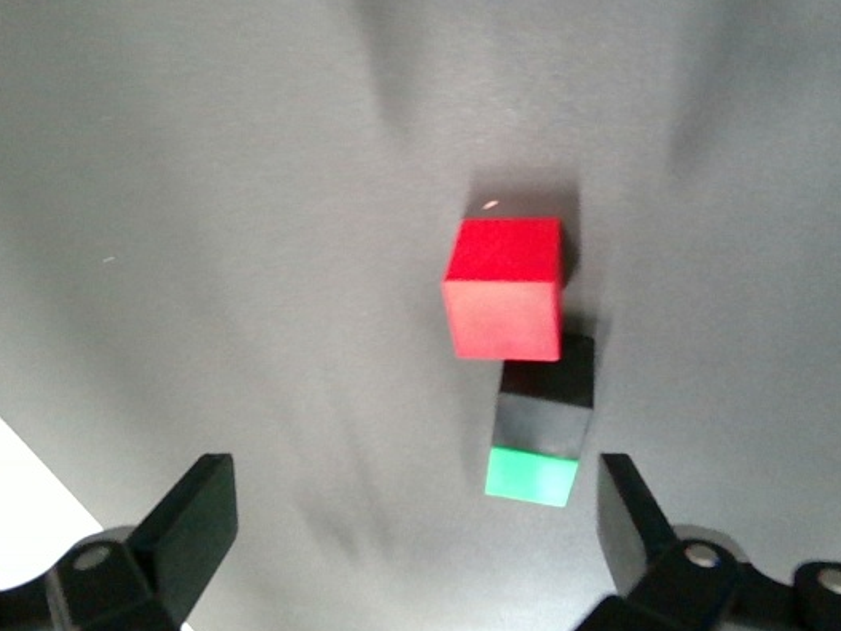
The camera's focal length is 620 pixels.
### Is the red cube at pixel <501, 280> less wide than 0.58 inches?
No

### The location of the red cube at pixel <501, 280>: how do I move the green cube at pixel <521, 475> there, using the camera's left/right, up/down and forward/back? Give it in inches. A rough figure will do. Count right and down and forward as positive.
-1, -3, -2

